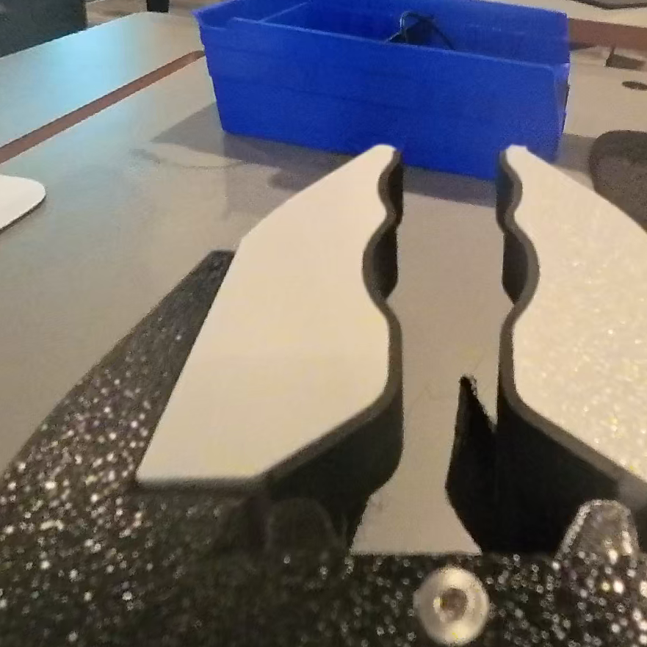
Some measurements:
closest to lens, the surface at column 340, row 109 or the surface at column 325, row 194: the surface at column 325, row 194
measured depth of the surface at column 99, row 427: 3.1 inches
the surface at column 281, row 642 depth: 2.2 inches
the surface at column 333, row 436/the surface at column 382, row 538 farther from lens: the surface at column 382, row 538
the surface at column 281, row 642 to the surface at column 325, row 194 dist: 2.8 inches
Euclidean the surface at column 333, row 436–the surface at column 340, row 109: 16.5 inches
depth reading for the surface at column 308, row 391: 3.1 inches
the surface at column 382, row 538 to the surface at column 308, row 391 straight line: 6.8 inches
